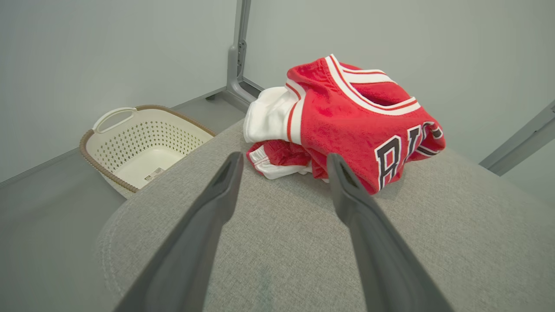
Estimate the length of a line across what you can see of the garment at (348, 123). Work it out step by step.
True size ≈ 20.9 cm
Edge pixels: (249, 109), (443, 137)
Size in the image = √((443 - 249)² + (137 - 109)²) = 196 px
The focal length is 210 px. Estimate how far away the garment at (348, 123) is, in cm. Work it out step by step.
Depth = focal length × true size / size in the image = 210 × 20.9 / 196 = 22.4 cm
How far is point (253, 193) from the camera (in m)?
0.234
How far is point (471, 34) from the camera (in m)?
0.510
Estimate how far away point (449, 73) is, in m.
0.572
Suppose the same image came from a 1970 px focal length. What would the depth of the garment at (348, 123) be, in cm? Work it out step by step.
Depth = focal length × true size / size in the image = 1970 × 20.9 / 196 = 210.1 cm
